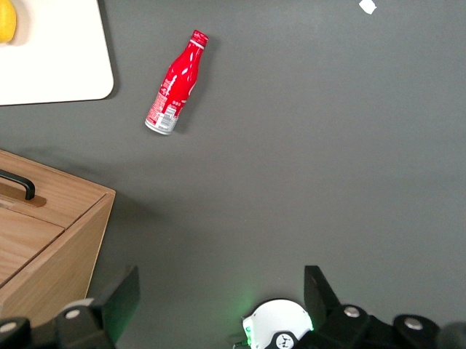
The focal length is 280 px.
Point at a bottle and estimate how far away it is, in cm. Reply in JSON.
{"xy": [180, 79], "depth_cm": 47.8}
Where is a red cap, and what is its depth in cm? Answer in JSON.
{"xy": [198, 36], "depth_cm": 46.5}
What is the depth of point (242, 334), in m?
0.738
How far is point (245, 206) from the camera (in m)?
0.613
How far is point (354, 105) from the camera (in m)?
0.545
